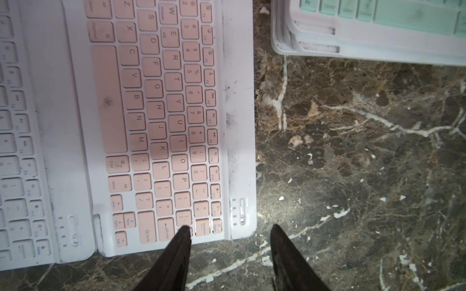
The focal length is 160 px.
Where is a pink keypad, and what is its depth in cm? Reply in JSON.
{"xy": [155, 113], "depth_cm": 15.0}
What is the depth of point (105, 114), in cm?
14.4
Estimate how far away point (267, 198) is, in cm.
17.7
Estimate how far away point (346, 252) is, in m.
0.200
